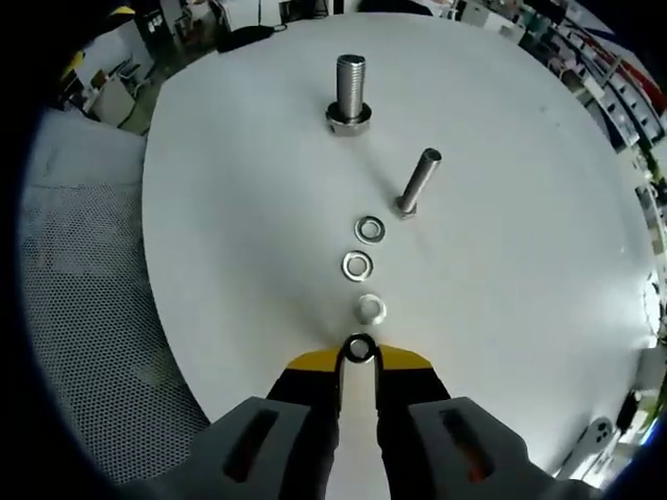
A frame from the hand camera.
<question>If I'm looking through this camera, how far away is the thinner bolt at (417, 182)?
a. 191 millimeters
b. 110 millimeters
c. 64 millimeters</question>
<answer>b</answer>
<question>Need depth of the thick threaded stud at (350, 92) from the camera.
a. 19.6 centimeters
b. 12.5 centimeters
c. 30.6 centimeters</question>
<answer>b</answer>
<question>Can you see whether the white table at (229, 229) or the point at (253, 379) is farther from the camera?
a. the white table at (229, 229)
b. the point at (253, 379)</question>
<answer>a</answer>
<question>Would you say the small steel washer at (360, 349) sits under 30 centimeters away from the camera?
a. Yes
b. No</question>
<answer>a</answer>
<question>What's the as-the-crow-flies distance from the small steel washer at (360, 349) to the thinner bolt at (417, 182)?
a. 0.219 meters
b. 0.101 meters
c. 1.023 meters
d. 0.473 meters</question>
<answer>b</answer>
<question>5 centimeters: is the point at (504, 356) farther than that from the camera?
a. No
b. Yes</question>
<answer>b</answer>
